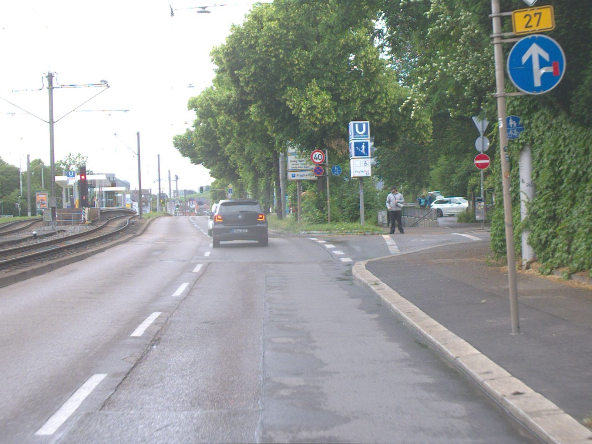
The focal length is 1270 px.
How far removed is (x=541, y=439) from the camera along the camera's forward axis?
8272mm

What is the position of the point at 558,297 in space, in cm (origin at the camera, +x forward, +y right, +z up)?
(1692, 350, -100)

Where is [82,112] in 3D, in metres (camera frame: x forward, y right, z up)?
(62.75, -10.58, 5.38)

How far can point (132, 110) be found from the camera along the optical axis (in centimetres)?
6306

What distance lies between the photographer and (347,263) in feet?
96.6

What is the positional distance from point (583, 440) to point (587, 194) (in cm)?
1208

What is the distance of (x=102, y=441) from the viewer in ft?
27.3

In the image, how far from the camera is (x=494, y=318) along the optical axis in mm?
14862

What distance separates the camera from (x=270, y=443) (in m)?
8.16

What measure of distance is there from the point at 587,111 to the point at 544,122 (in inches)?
128

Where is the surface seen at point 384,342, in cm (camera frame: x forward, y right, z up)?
(1379, 97, -130)

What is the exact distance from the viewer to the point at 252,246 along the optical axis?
1448 inches

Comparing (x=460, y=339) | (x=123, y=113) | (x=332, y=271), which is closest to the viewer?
(x=460, y=339)

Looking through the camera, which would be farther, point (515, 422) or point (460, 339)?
point (460, 339)

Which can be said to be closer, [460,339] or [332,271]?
[460,339]

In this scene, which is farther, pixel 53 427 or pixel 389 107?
pixel 389 107

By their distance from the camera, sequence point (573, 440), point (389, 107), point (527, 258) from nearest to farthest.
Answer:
point (573, 440) < point (527, 258) < point (389, 107)

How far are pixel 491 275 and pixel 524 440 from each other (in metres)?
13.4

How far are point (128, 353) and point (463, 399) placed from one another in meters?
4.29

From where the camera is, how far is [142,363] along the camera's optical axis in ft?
39.7

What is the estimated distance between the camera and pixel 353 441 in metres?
8.26

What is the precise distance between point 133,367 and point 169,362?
367 millimetres

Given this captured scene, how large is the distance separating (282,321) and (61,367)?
478cm
